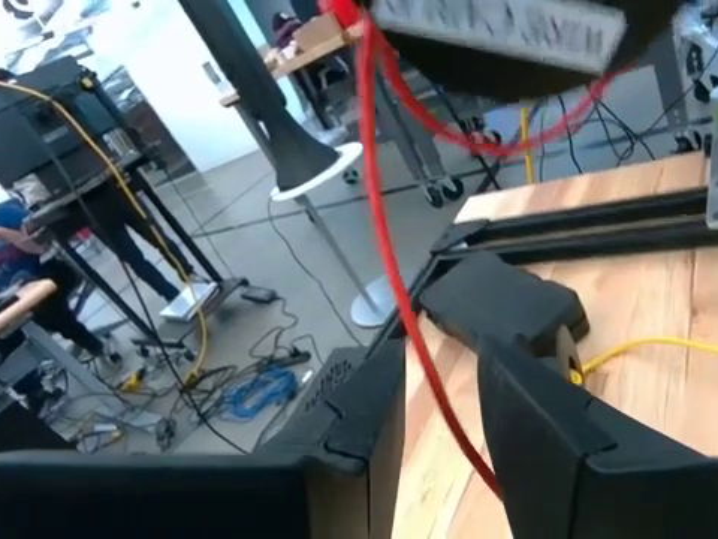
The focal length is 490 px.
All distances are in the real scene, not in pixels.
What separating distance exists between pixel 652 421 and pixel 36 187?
2612 millimetres

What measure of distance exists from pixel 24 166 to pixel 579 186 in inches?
94.05

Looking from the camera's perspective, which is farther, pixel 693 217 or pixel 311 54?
pixel 311 54

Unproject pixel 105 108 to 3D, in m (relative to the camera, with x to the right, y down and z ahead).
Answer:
(-1.144, -0.730, 2.303)

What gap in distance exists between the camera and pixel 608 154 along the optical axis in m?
1.983

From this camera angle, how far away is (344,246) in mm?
2816

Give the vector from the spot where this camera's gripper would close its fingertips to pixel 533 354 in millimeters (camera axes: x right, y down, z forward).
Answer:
(112, 44, 247)

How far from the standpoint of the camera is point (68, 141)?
2.282 m

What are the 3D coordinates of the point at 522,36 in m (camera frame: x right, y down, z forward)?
(0.029, -0.041, 0.082)

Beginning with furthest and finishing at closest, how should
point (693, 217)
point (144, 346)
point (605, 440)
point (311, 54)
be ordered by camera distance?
point (144, 346) → point (311, 54) → point (693, 217) → point (605, 440)

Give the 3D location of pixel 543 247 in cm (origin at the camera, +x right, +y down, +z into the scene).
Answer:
(19.2, -2.2, 48.7)

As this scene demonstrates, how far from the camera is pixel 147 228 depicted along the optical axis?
2.613 m

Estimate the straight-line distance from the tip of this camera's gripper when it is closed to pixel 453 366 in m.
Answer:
0.348

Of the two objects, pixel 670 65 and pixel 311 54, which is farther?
pixel 311 54

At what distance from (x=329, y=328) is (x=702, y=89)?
70.99 inches

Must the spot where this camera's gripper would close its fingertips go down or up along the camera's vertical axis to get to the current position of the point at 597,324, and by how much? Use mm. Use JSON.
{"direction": "down", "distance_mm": 26}

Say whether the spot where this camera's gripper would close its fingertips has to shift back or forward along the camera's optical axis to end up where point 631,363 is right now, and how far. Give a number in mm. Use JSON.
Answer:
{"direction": "forward", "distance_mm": 235}

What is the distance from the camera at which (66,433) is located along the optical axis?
8.030 ft

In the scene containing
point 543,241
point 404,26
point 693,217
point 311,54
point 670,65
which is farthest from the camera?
point 311,54

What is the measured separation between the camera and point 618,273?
1.393 feet

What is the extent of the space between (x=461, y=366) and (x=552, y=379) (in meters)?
0.372

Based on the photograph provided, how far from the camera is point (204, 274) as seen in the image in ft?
9.962

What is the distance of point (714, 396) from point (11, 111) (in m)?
2.626

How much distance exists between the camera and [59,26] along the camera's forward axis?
4.900 metres

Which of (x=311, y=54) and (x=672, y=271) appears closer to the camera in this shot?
(x=672, y=271)

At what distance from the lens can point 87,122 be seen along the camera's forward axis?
89.38 inches

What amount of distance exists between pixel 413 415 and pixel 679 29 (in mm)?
1902
